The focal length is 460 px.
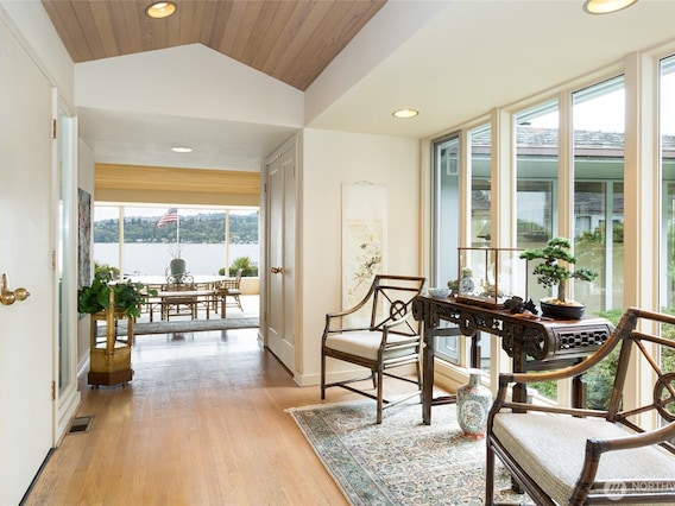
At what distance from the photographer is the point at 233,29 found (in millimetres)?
3042

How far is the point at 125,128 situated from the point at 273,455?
2.93 m

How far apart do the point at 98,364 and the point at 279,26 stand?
2.93m

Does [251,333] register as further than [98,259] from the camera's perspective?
No

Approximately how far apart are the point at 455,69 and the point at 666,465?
199 cm

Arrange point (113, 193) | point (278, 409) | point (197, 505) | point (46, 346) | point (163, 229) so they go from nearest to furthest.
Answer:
point (197, 505), point (46, 346), point (278, 409), point (113, 193), point (163, 229)

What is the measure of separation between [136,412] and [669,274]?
3.32 m

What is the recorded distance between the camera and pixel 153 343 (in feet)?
17.9

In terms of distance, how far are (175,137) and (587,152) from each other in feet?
10.9

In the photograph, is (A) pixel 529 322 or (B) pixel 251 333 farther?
(B) pixel 251 333

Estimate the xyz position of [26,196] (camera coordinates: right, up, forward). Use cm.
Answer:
(-145, 26, 212)

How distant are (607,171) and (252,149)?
3.23 metres

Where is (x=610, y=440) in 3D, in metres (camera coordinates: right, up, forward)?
(0.73, -0.50, 1.23)

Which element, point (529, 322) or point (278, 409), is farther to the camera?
point (278, 409)

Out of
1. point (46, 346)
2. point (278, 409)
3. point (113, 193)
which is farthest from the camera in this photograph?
point (113, 193)

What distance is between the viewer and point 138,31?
297 cm

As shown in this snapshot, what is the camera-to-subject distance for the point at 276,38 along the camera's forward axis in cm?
300

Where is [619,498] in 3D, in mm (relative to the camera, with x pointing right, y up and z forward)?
(778, -677, 1269)

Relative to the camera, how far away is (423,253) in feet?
13.7

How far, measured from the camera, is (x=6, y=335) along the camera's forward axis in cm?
185

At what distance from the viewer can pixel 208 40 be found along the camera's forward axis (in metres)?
3.37

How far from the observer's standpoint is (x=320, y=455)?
8.31 ft

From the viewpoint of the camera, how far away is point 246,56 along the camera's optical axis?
11.3ft
